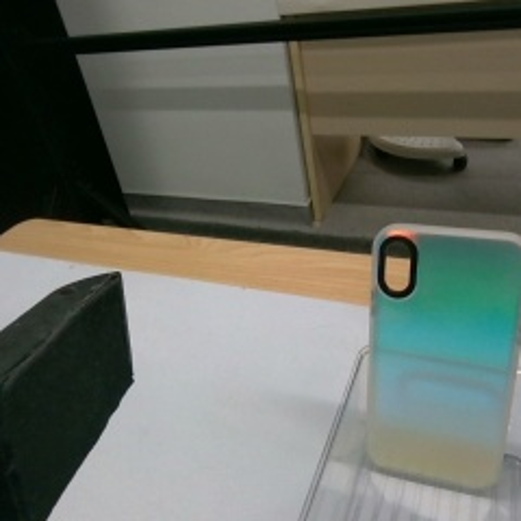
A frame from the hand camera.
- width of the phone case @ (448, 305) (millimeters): 70
